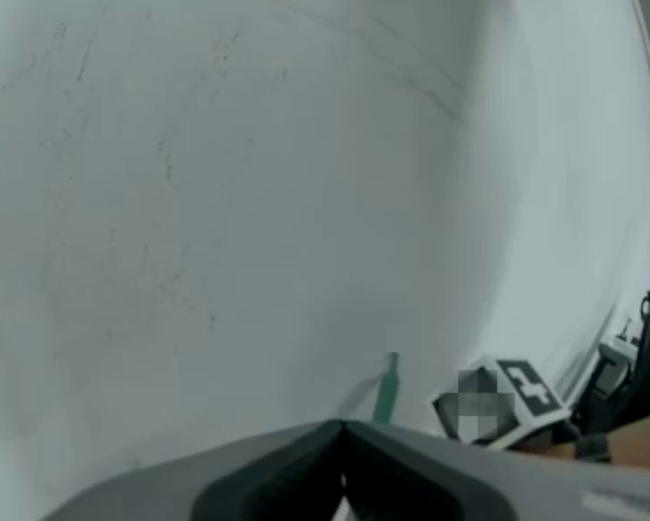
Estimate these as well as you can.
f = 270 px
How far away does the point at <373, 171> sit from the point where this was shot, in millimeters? 211 millimeters
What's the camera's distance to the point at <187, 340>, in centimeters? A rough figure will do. 19 centimeters
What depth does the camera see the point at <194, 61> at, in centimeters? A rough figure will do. 14 centimeters
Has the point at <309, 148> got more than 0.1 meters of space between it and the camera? Yes
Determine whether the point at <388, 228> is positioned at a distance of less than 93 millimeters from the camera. No
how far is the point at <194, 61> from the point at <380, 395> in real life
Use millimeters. 337 millimeters
